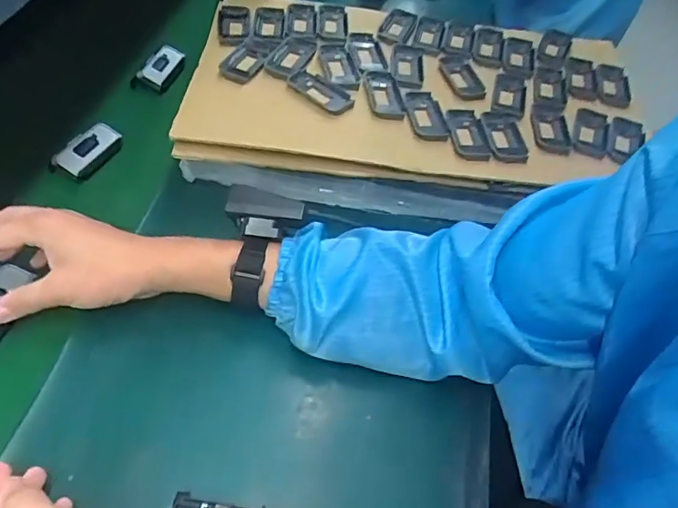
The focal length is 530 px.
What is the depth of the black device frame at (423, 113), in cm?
57.3
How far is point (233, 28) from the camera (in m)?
0.623
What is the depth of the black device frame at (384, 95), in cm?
58.7
